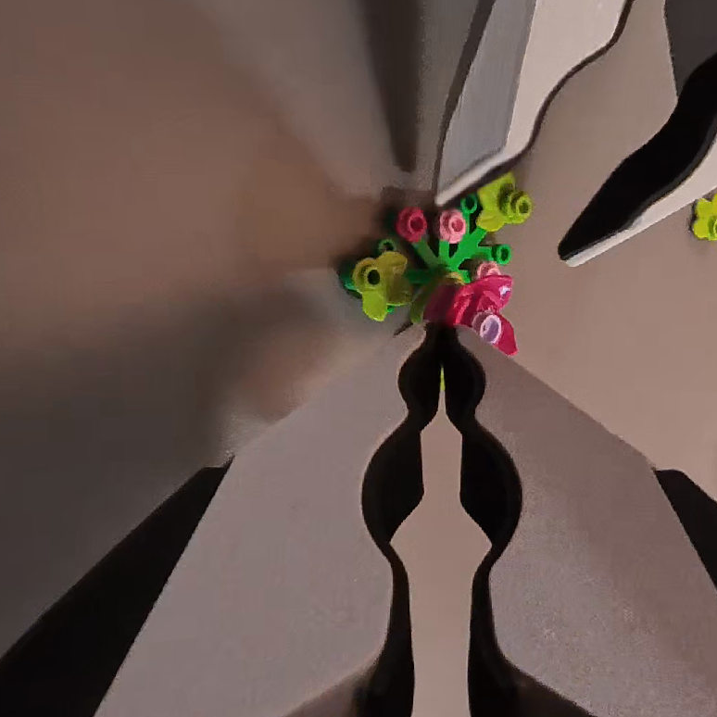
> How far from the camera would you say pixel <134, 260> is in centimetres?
Approx. 14.6 cm
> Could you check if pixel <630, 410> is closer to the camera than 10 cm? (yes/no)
No
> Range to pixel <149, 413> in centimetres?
Approx. 15.2 cm
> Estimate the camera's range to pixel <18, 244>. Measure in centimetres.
Approx. 13.7 cm
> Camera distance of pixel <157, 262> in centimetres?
Approx. 14.8 cm
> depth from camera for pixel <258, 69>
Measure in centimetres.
Approx. 15.3 cm
